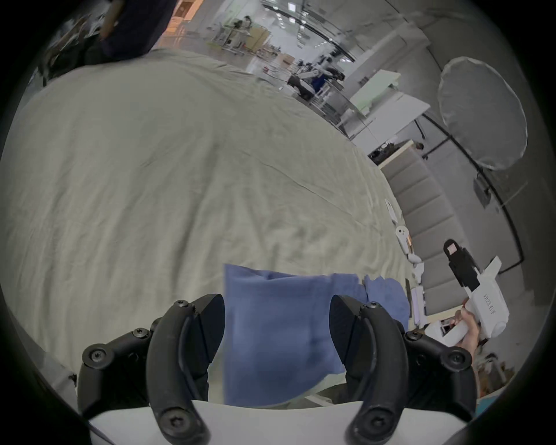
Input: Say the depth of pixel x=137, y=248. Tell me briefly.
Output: Around 123 millimeters.
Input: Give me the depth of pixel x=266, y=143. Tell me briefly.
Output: Roughly 337 millimeters.
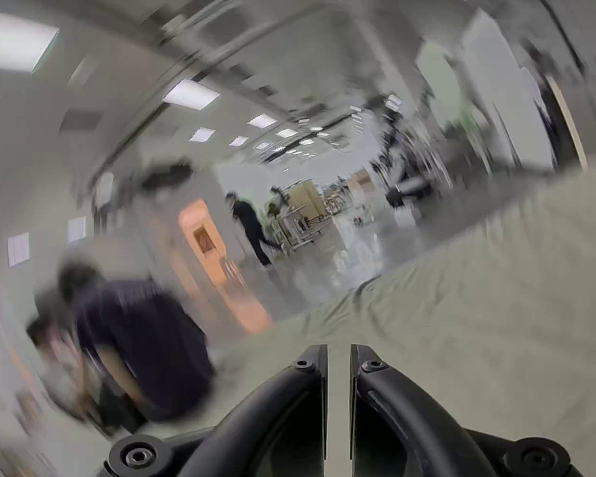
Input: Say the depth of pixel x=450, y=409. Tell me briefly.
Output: Around 304 millimeters.
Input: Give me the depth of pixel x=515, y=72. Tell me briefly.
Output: Roughly 1656 millimeters.
